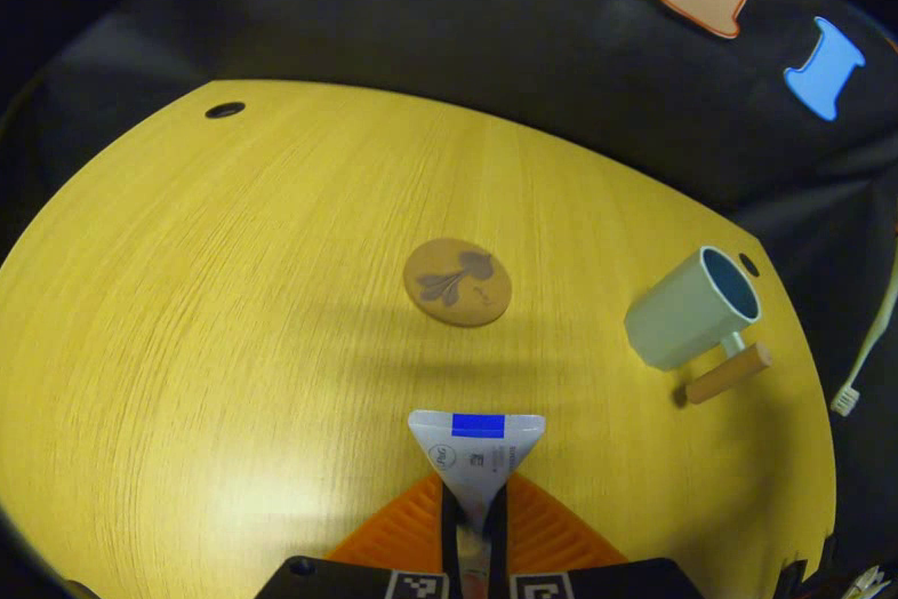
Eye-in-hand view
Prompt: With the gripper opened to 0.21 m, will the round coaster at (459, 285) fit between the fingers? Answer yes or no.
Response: Yes.

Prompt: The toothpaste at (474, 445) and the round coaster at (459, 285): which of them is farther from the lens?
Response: The round coaster is further.

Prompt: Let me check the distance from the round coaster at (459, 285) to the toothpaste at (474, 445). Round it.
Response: About 19 cm, straight-line.

